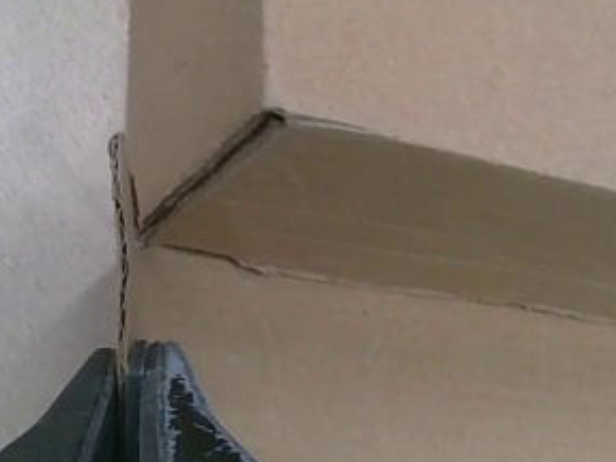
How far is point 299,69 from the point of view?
13.5cm

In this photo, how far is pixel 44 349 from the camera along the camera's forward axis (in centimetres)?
16.4

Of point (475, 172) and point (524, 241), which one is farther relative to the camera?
point (524, 241)

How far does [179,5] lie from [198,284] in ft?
0.174

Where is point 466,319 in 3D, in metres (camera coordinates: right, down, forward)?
(0.034, 0.019, 0.208)

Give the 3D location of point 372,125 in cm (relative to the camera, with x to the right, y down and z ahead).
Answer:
(0.9, -1.5, 13.8)

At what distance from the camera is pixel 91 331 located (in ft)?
0.556

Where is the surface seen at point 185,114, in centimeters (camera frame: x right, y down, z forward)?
(-2.1, -2.0, 15.7)

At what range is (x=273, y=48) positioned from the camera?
133 mm

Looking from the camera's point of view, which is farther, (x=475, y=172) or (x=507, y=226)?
(x=507, y=226)

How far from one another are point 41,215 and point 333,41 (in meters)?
0.068

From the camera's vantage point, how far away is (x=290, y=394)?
7.12 inches

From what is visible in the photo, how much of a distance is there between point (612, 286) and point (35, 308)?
0.121 metres

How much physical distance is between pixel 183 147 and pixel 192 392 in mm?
49

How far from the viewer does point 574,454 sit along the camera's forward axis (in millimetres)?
213

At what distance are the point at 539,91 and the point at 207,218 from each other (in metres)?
0.060

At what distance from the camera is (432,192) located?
0.515 feet

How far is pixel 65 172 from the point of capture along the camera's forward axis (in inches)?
6.96

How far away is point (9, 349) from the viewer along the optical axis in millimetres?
161

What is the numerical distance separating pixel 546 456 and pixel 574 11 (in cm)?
9.6
